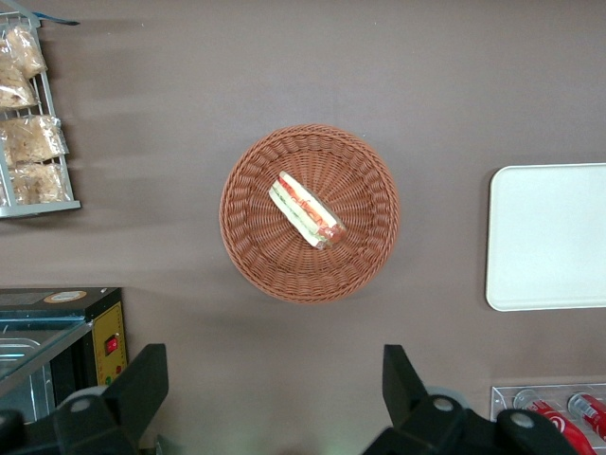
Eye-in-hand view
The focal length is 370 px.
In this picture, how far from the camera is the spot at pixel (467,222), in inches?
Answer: Around 24.8 inches.
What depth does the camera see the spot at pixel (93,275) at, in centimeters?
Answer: Around 63.4 centimeters.
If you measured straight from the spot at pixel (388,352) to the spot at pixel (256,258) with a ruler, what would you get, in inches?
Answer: Around 18.9 inches.
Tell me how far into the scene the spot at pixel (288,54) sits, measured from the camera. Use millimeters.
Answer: Around 583 millimeters.
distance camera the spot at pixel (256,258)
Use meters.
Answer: Around 0.603 meters.
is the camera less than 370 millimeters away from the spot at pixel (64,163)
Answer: No.
